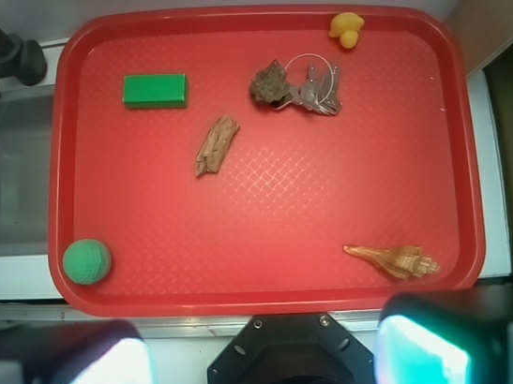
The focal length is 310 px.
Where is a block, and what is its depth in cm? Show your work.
Location: (155, 92)
Edge pixels: (123, 91), (187, 91)
Span in pixels = 187 − 123 = 64 px
Real span ≈ 6.7 cm
Depth = focal length × real span / span in pixels = 310 × 6.7 / 64 = 32.5 cm
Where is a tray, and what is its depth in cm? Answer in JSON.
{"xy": [264, 281], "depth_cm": 30.4}
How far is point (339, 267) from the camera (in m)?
0.307
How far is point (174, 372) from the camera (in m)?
0.301
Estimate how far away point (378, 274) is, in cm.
30.6
